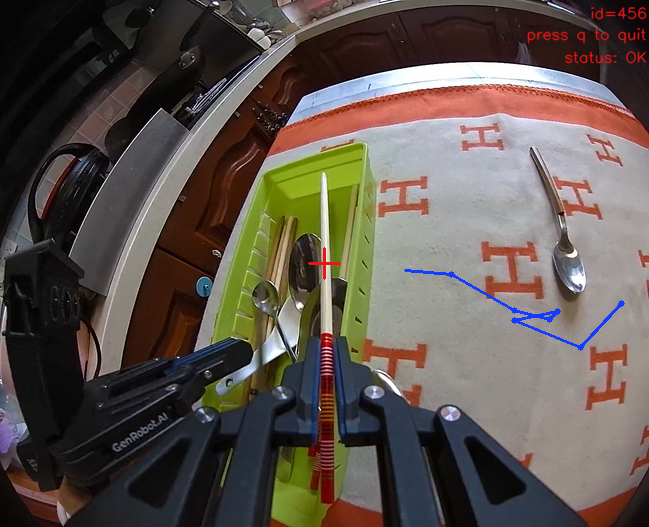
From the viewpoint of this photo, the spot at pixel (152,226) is 30.0 cm away.
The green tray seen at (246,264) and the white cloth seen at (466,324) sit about 18.7 cm from each other.
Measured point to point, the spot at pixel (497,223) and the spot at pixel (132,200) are 49.0 cm apart.
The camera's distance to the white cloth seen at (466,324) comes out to 14.4 cm.
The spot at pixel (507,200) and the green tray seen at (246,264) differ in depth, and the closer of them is the spot at pixel (507,200).
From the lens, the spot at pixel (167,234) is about 34.1 cm away.
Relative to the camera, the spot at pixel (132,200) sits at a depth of 30.7 cm.
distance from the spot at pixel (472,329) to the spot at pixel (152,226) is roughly 40.6 cm
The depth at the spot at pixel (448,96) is 22.8 cm.
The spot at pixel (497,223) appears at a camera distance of 15.5 cm.
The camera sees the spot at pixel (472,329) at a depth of 14.1 cm.
